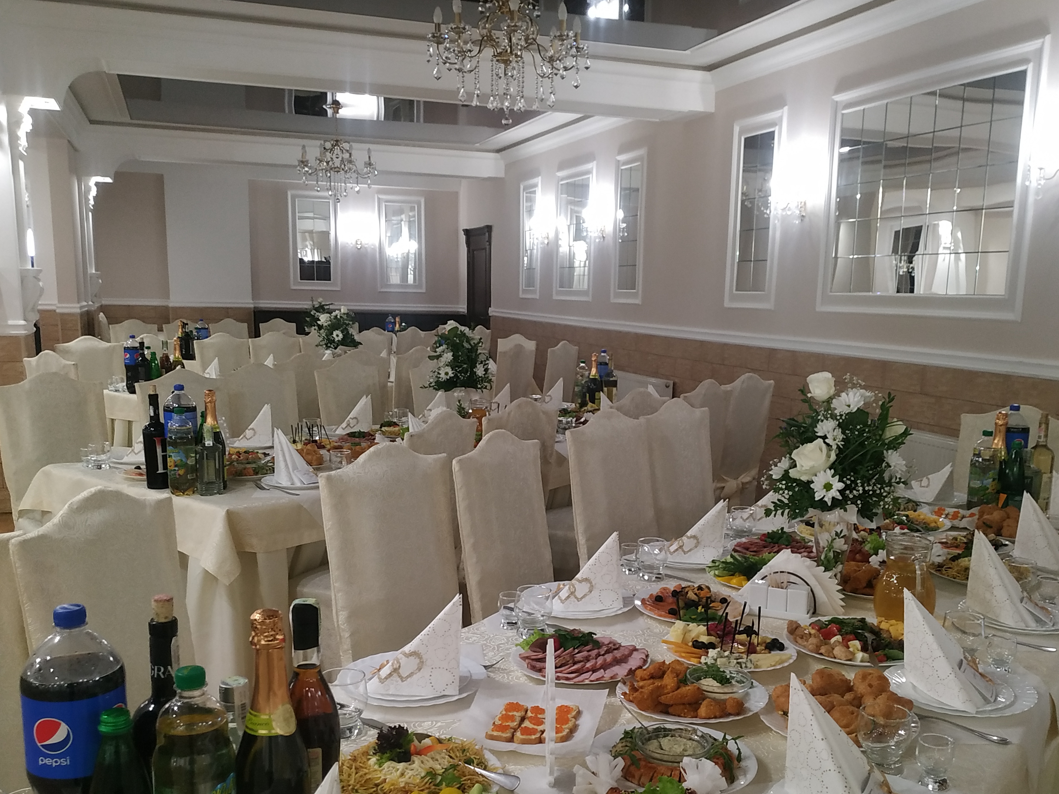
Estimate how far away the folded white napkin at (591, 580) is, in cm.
197.8
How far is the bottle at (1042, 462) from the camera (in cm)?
320.1
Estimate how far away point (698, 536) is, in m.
2.384
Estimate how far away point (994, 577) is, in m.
1.924
